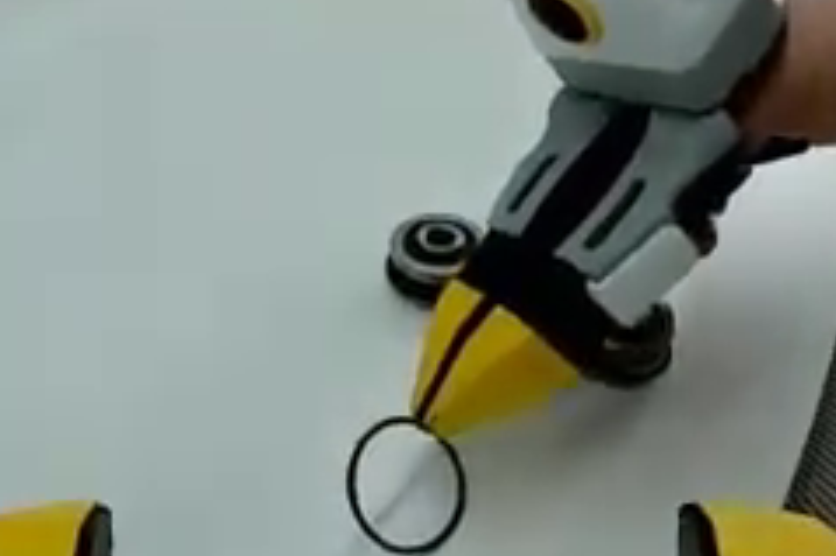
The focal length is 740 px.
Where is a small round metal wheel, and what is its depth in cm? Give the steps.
Location: (431, 243)
Edges: (399, 292), (451, 213)
Size in pixels = √((451 − 399)² + (292 − 213)²) = 95 px
Real size ≈ 4.1 cm
Depth = focal length × real size / size in pixels = 740 × 4.1 / 95 = 31.9 cm
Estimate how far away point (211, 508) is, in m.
0.22
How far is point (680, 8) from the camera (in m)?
0.20
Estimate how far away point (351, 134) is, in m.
0.41
